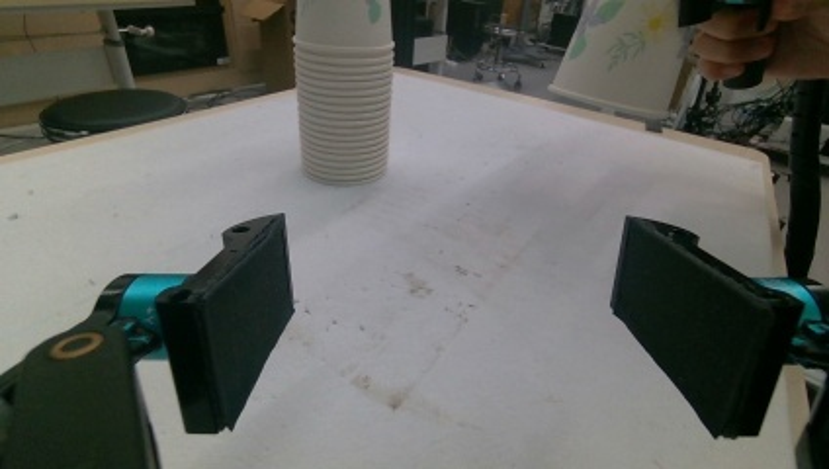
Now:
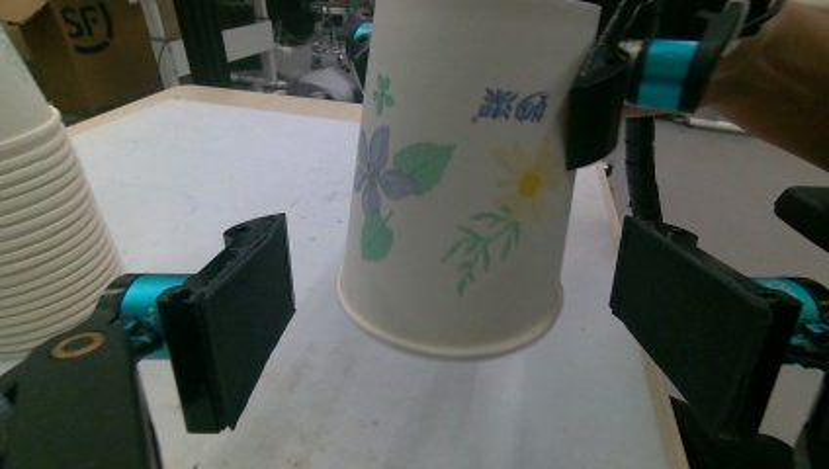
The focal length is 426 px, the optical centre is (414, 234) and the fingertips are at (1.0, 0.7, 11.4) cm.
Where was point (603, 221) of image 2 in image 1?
[757, 196]
